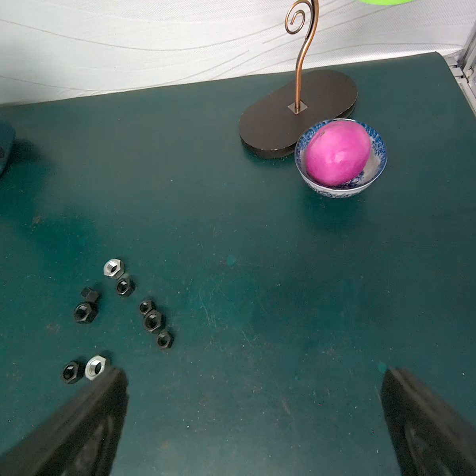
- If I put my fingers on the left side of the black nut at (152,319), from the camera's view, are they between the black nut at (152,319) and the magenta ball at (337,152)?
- No
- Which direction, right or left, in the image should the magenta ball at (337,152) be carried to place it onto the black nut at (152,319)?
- Left
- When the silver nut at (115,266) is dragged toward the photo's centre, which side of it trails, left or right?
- Left
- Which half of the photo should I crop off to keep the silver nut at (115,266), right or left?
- Right
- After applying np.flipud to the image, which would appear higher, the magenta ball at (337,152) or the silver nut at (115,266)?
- The silver nut
